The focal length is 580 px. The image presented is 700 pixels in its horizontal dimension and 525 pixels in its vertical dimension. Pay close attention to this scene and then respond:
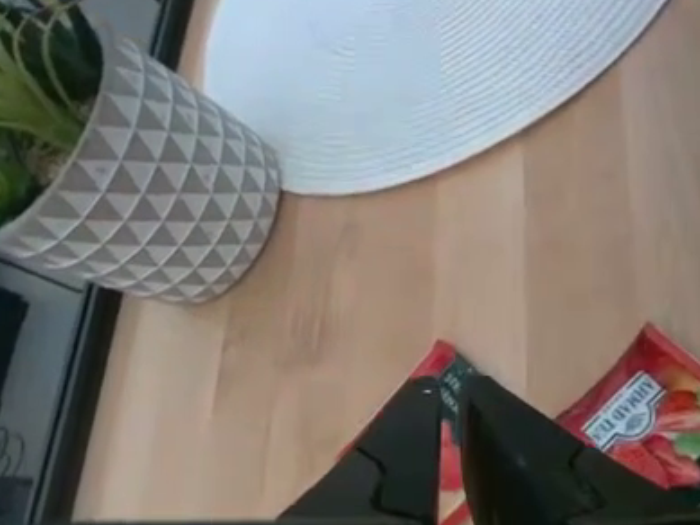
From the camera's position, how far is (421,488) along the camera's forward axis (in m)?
0.06

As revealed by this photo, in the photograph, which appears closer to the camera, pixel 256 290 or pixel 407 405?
pixel 407 405

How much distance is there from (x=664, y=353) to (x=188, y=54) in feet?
1.45

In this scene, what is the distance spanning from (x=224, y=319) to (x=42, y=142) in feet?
0.45

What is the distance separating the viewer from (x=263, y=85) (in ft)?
1.41

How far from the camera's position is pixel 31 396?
214.7 cm

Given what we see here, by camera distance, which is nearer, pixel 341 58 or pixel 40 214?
pixel 40 214

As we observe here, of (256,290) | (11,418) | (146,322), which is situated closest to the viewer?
(256,290)

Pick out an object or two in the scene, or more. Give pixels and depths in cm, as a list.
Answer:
- red sachet (672, 436): 20.0 cm

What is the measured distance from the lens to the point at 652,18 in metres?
0.27

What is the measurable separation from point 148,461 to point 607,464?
1.131ft

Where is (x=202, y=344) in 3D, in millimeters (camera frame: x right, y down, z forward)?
(-92, 51, 369)

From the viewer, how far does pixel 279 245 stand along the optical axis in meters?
0.36

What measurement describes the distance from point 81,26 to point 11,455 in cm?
221.4

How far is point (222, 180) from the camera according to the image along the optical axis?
333 mm

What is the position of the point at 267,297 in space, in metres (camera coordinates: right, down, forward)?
(-0.049, 0.021, 0.352)

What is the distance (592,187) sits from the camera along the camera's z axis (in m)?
0.26

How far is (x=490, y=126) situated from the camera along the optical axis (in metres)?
0.30
